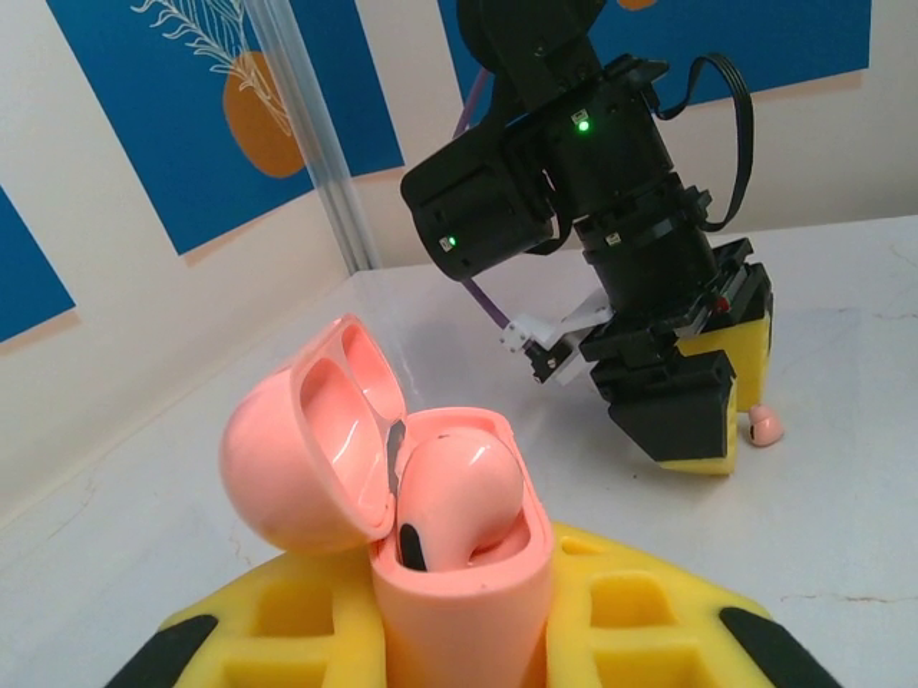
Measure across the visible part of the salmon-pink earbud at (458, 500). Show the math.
Physical span ~ 1.5 cm
Opposite edges: (398, 500), (521, 500)
Span in the image = 521 - 398 = 123 px
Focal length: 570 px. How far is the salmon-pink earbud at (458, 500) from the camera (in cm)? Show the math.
Distance = focal length * physical span / span in the image = 570 * 1.5 / 123 = 7.0 cm
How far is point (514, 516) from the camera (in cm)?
7.1
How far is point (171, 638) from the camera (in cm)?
5.9
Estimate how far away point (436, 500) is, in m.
0.065
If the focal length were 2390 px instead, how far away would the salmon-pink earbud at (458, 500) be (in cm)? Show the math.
Distance = focal length * physical span / span in the image = 2390 * 1.5 / 123 = 29.1 cm
